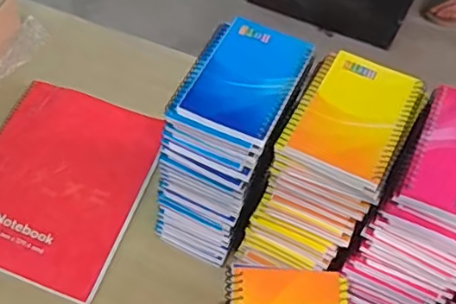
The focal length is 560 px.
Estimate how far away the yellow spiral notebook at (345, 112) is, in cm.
48.5
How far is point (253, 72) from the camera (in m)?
0.501
